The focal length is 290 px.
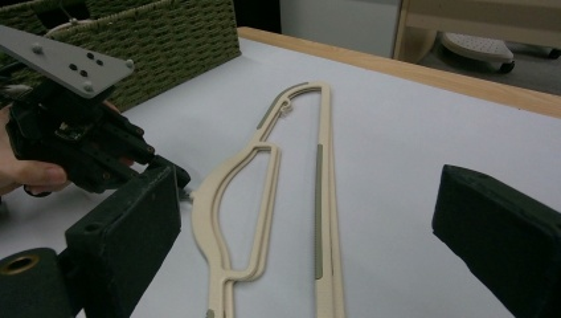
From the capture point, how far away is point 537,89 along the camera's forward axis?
1395mm

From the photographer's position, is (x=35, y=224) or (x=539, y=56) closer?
(x=35, y=224)

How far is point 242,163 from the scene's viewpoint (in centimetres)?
30.8

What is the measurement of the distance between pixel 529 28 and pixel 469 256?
4.672 feet

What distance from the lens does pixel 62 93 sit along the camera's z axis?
21.9cm

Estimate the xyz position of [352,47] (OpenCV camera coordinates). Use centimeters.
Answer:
(39.2, -60.3, 155.0)

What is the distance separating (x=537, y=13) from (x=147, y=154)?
4.617 ft

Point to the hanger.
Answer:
(265, 172)

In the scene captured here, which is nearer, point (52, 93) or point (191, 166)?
point (52, 93)

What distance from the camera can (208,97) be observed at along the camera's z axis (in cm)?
42.3

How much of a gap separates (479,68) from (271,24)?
1177 millimetres

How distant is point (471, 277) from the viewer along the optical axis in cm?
19.9

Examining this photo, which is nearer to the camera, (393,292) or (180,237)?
(393,292)

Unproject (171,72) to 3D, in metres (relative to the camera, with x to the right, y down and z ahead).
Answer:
(-0.168, -0.134, 0.444)

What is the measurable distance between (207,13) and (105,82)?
0.926 feet

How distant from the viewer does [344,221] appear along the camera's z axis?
0.800 ft

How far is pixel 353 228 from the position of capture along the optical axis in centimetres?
23.8

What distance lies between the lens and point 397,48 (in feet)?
4.633
